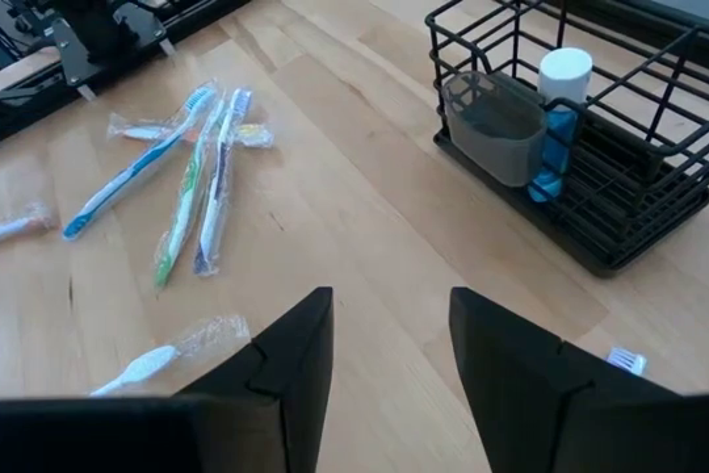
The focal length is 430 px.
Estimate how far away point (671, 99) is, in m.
0.29
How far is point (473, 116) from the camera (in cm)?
21.4
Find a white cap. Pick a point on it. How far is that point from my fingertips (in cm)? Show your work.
Where the fingertips would meet: at (397, 305), depth ≈ 10.9 cm
White cap: at (566, 63), depth ≈ 19.5 cm
Forward = object depth - fingertip depth = 19.5 - 10.9 = 8.6 cm
Right of the fingertips ≈ 8.6 cm
Down from the fingertips ≈ -9.6 cm
Total distance = √(forward² + right² + down²) = √(8.6² + 8.6² + (-9.6)²) = 15.5 cm
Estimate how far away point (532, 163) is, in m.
0.21
